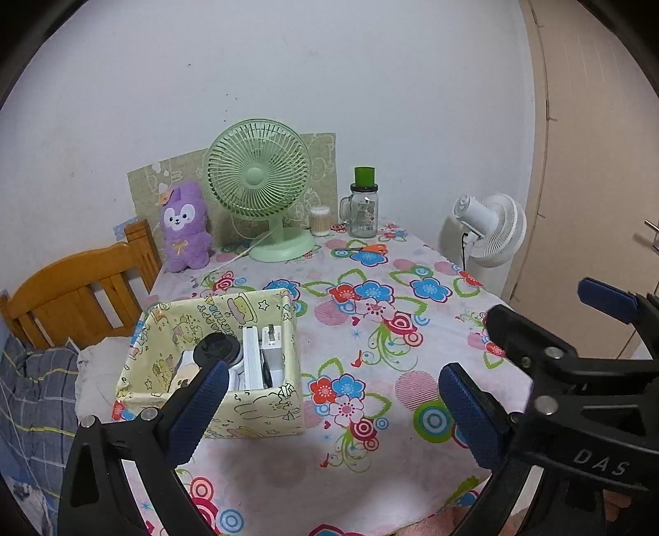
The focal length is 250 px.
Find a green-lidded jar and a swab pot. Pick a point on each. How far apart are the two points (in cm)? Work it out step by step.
Green-lidded jar: pixel (364, 205), depth: about 61.8 cm
Swab pot: pixel (319, 221), depth: about 66.7 cm
Gap across the image: about 11.9 cm
Depth gap = 66.7 - 61.8 = 4.9 cm
Total distance = sqrt(gap across the image^2 + depth gap^2) = sqrt(11.9^2 + 4.9^2) = 12.9 cm
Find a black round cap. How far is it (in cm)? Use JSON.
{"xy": [216, 348], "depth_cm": 28.5}
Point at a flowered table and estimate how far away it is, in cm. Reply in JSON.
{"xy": [371, 453], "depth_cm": 22.5}
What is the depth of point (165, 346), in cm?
28.9
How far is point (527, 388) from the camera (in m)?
0.256
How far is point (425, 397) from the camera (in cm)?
27.6
